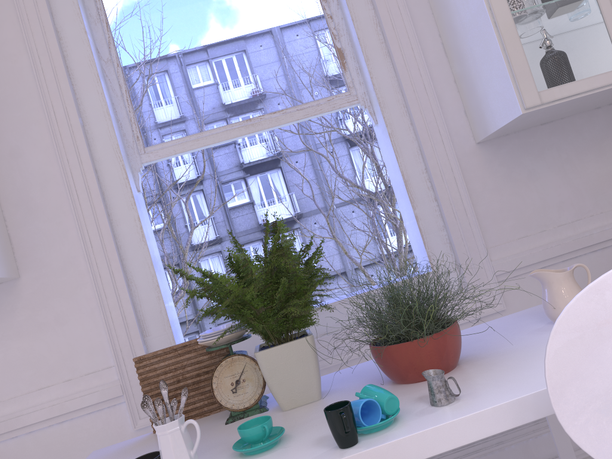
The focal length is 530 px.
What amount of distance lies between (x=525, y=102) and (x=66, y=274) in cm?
170

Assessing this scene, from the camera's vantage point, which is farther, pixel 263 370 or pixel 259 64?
pixel 259 64

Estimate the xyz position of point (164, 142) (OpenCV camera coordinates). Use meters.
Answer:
(-0.58, -0.35, 2.16)

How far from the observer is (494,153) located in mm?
2097

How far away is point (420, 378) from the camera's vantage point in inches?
50.6

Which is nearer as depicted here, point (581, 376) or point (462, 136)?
point (581, 376)

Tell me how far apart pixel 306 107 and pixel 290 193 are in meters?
3.21

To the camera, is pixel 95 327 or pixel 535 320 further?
pixel 95 327

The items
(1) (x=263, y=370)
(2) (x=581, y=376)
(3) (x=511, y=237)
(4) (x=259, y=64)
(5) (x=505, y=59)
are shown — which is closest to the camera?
(2) (x=581, y=376)

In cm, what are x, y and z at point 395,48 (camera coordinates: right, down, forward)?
(36, -72, 211)

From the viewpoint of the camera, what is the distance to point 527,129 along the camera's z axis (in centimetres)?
211

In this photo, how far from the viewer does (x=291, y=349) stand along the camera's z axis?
1.39 meters

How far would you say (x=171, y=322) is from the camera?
6.63 ft

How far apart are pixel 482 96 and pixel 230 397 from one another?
1358 mm

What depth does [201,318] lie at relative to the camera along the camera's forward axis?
1450 millimetres

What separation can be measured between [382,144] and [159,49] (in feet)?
3.30

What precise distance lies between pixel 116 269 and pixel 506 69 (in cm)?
153

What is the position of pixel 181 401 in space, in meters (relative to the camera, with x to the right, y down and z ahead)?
(-0.26, 0.36, 1.12)

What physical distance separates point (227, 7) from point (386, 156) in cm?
91

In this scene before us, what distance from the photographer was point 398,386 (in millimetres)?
1317

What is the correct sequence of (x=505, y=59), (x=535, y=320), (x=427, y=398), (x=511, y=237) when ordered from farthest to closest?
(x=511, y=237), (x=505, y=59), (x=535, y=320), (x=427, y=398)

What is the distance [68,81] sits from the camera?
2.01m

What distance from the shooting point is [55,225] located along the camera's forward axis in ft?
6.41
